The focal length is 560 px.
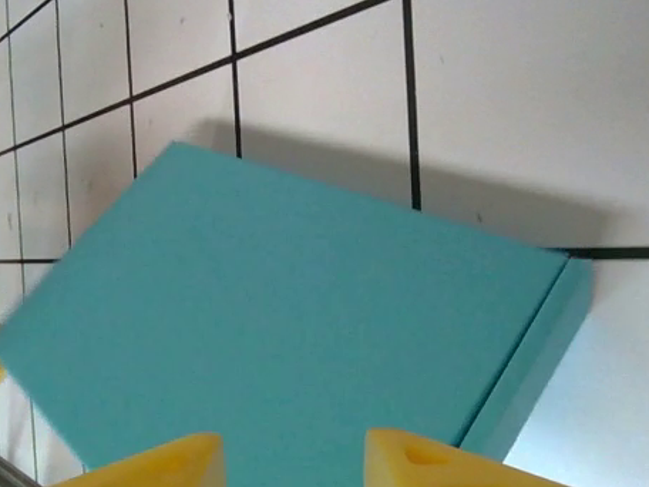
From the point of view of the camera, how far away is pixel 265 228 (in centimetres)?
21.5

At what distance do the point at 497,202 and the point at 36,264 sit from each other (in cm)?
39.9

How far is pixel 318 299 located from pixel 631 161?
0.101 meters

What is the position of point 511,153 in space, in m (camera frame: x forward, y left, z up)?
(0.190, -0.061, 0.030)

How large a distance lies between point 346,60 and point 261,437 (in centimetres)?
15.3

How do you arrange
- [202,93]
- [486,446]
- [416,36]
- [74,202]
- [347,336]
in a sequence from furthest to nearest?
1. [74,202]
2. [202,93]
3. [416,36]
4. [347,336]
5. [486,446]

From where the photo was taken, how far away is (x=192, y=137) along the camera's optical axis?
0.305 metres

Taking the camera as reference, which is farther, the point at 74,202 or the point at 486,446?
the point at 74,202

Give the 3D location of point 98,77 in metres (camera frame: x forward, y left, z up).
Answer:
(0.370, 0.153, 0.112)

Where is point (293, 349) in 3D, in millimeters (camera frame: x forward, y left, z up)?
(175, 10, -33)

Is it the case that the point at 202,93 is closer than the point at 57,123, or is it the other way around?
the point at 202,93

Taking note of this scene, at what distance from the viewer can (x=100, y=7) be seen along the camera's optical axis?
0.365 m

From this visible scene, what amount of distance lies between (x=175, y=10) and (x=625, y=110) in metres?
0.238

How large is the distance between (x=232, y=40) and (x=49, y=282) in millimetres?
146

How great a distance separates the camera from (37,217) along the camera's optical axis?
44.8 cm

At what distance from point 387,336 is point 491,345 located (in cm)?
2.9

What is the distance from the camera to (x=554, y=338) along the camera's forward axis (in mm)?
161

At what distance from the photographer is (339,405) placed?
15.8 cm

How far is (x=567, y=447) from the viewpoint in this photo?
18.2 cm

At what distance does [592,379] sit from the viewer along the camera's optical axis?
0.580 ft

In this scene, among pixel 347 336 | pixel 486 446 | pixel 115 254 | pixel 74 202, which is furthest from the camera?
pixel 74 202

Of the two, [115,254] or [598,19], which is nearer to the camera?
[598,19]

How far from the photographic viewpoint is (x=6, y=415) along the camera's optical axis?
52.2 cm
